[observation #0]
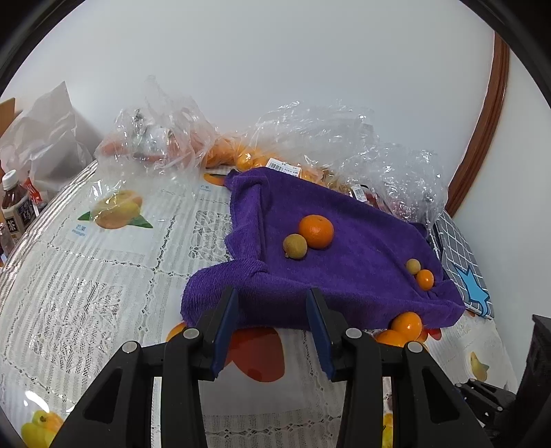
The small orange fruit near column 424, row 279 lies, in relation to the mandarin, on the right side of it in the image.
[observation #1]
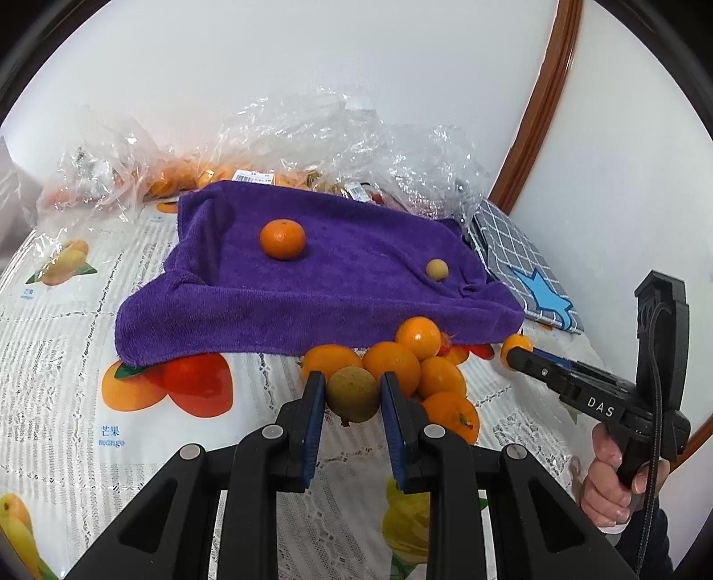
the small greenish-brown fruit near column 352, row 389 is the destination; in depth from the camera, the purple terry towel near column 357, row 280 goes closer
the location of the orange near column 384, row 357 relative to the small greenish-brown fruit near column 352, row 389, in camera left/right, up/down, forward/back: 2 cm to the right, 0 cm up and 5 cm forward
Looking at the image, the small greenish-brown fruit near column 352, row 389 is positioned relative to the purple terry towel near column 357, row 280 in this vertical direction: down.
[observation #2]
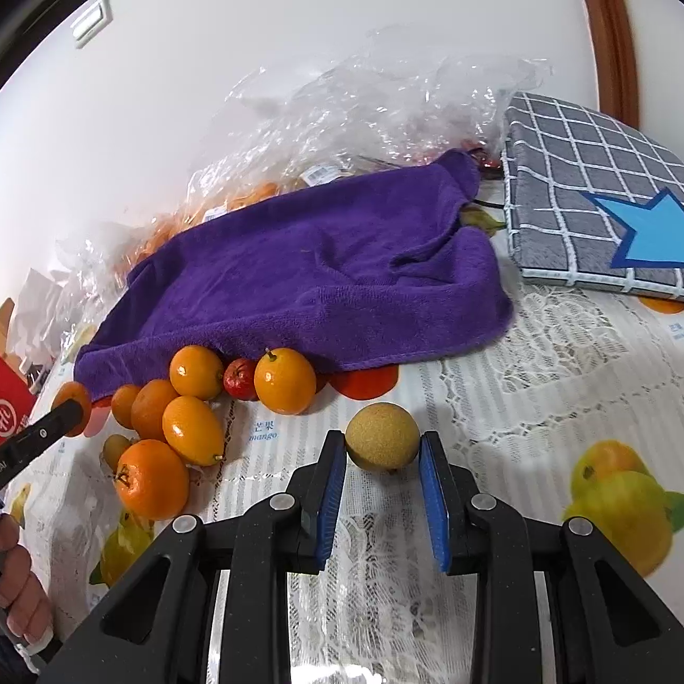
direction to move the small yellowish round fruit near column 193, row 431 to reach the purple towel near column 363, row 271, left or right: right
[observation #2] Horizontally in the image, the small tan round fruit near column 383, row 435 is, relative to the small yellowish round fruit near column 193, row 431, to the right.
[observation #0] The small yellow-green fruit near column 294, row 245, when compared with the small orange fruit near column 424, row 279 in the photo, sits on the left.
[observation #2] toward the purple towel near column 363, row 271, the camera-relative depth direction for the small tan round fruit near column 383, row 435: farther
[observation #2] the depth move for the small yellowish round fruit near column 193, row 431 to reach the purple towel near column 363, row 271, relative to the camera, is farther
